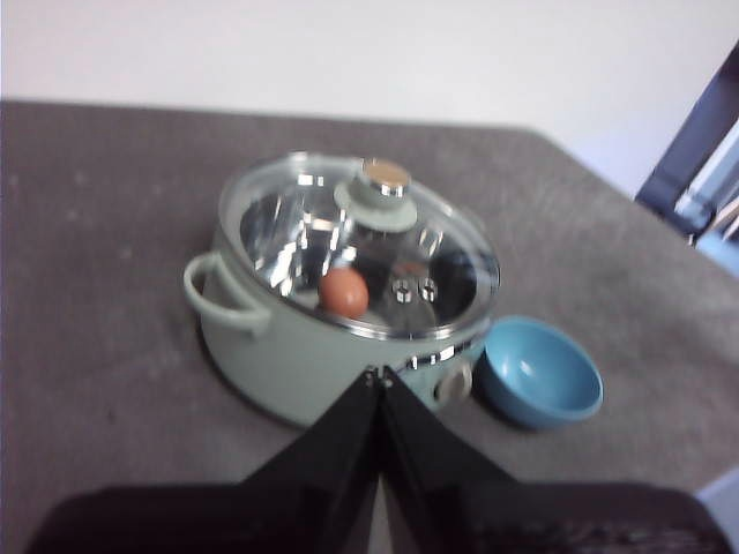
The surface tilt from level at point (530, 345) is 63 deg.
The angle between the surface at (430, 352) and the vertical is 22 deg.
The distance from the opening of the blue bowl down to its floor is 1.8 inches.
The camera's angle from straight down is 53 deg.
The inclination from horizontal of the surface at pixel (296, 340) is 86 deg.
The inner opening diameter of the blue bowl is 4.3 inches.
